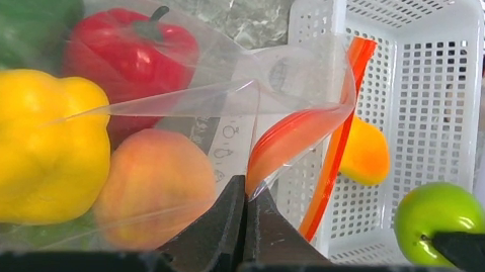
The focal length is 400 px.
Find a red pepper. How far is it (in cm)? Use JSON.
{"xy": [139, 57], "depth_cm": 24.8}
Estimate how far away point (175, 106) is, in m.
0.259
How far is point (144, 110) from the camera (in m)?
0.242
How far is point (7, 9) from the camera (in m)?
0.235
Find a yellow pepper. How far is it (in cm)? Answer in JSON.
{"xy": [23, 163], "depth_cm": 17.9}
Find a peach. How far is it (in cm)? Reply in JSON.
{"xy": [159, 188], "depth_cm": 22.8}
